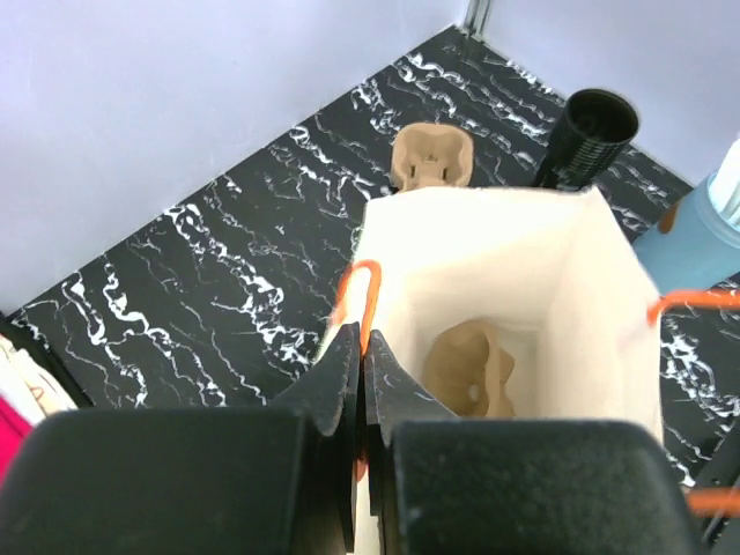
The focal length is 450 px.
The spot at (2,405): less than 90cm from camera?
Yep.
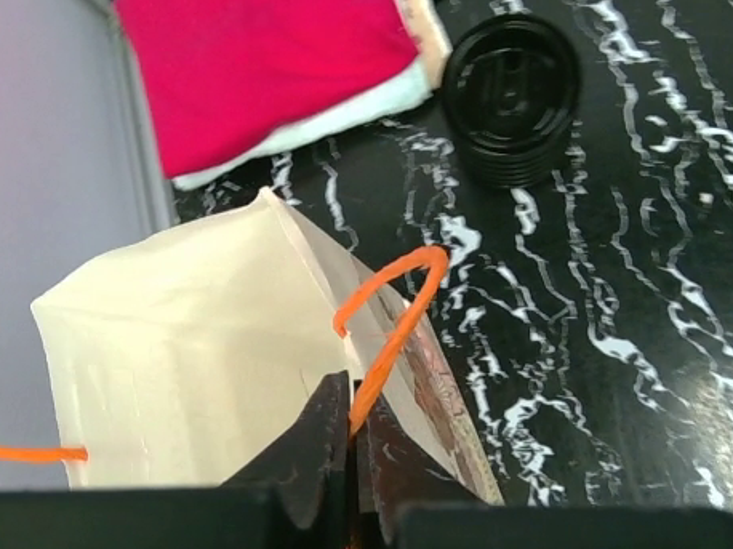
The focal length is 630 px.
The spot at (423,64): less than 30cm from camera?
Nope.
